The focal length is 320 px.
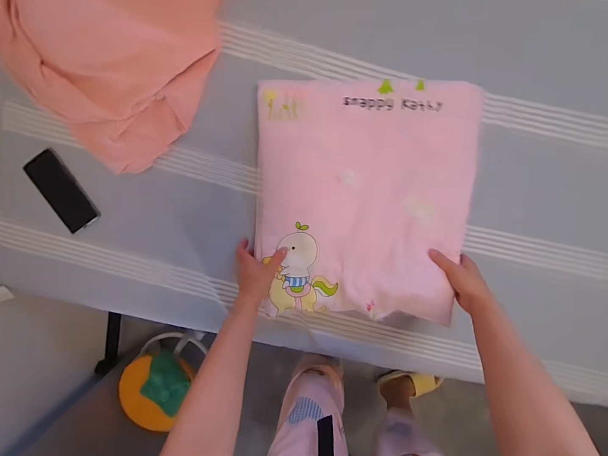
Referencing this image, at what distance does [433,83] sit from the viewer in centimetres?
51.0

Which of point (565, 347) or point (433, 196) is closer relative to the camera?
point (433, 196)

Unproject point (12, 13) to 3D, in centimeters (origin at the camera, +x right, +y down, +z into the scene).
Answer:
(-49.3, -36.3, 53.9)

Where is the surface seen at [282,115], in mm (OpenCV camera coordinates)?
(-35, -190, 534)

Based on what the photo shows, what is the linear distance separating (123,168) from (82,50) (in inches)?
8.20

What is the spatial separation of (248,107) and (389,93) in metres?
0.255

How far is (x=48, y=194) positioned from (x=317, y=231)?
55.2 cm

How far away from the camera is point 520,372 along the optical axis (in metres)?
0.369

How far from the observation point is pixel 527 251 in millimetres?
924

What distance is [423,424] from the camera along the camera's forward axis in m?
1.153

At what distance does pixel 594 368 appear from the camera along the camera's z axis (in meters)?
0.770

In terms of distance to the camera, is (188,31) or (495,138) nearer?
(188,31)

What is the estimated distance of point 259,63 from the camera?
568mm

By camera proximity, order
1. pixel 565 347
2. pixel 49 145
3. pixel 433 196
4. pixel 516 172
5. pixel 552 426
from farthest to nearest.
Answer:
1. pixel 516 172
2. pixel 565 347
3. pixel 49 145
4. pixel 433 196
5. pixel 552 426

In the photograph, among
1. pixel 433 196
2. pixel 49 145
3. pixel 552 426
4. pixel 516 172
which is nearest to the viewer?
pixel 552 426

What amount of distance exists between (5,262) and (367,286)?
750mm

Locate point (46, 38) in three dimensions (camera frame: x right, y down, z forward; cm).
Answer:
(-44.1, -32.5, 54.6)

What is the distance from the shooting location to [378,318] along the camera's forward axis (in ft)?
1.919

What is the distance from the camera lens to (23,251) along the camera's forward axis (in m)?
0.682

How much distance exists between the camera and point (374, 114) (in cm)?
53.1

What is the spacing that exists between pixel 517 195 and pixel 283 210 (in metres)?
0.759

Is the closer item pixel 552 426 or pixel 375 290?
pixel 552 426

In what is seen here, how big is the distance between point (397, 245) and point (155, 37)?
0.560m
